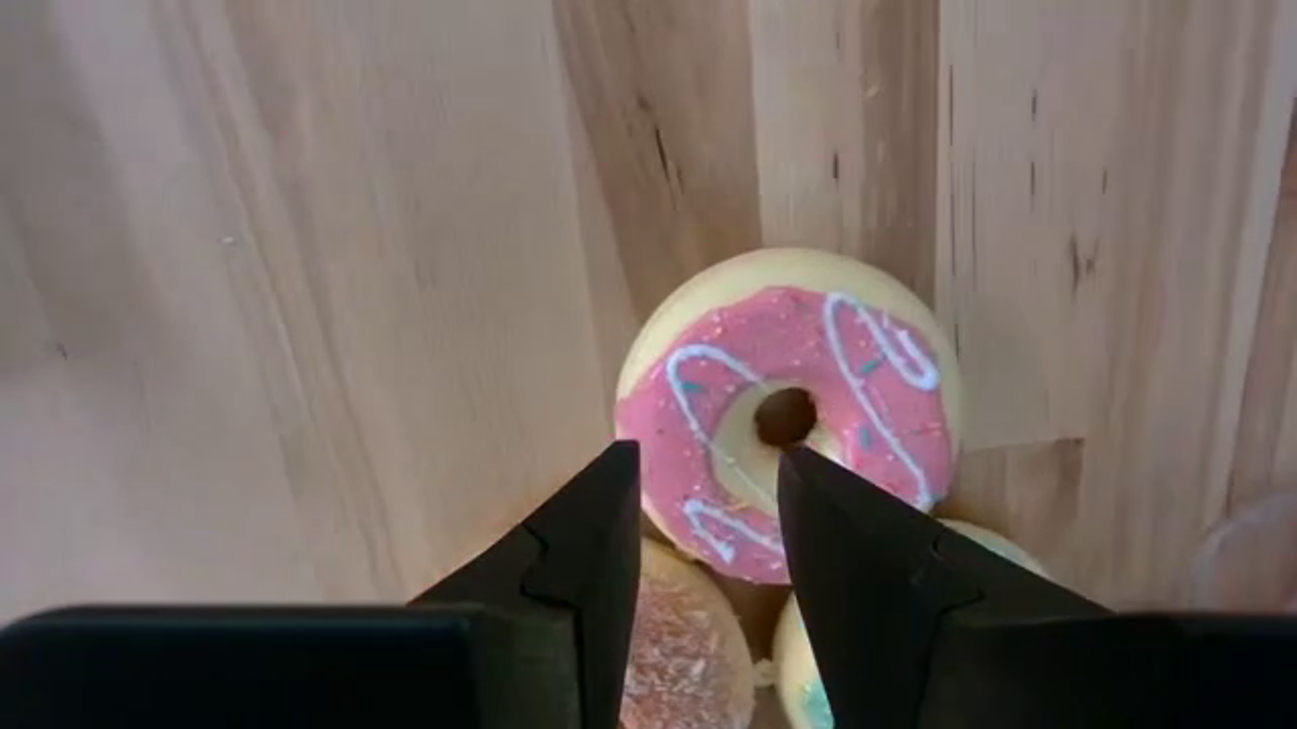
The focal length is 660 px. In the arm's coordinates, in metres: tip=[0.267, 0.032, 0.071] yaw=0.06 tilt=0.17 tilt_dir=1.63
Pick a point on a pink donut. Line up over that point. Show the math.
Pink donut: at (791, 416)
Where the gripper would land: (698, 423)
Offset right in the image ≈ 0.025 m
Offset up in the image ≈ -0.003 m
Image right, in the arm's axes = (cos(yaw), sin(yaw)) = (cos(0.06), sin(0.06)) = (0.998, 0.060)
Image up, in the arm's axes = (-sin(yaw), cos(yaw)) = (-0.060, 0.998)
Move = offset right · image right + offset up · image up = 0.025 · (0.998, 0.060) + (-0.003) · (-0.060, 0.998) = (0.025, -0.001) m
New position = tip + move = (0.267, 0.032) + (0.025, -0.001) = (0.292, 0.031) m
Distance to move = √(0.025² + (-0.001)²) = 0.025 m
Lined up to begin with (within 0.02 m)? 0.025 ≥ 0.02, so no
